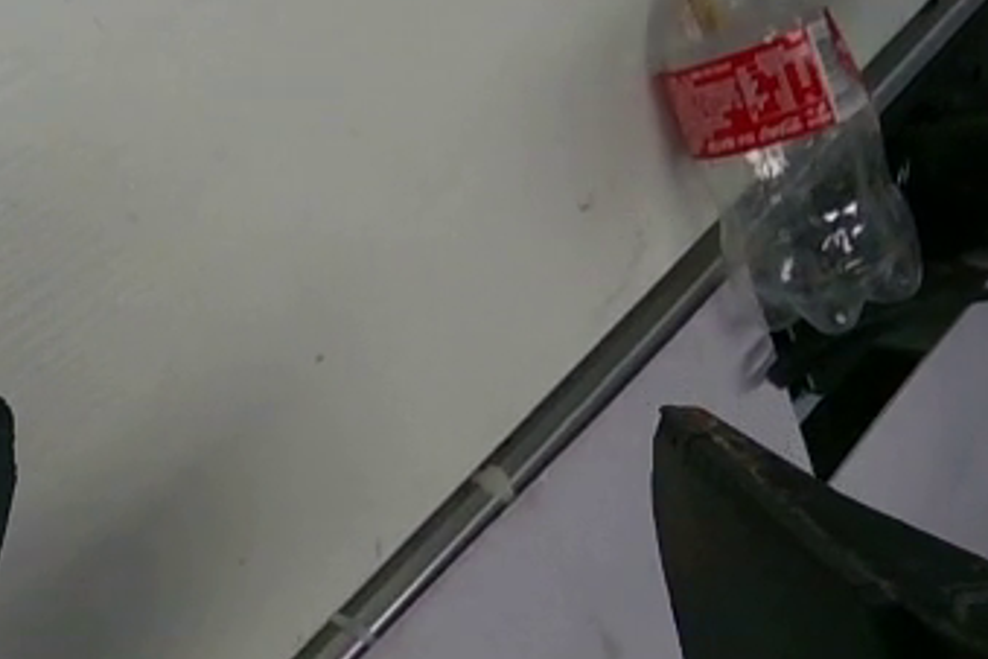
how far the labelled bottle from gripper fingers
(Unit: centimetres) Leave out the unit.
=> 25.1
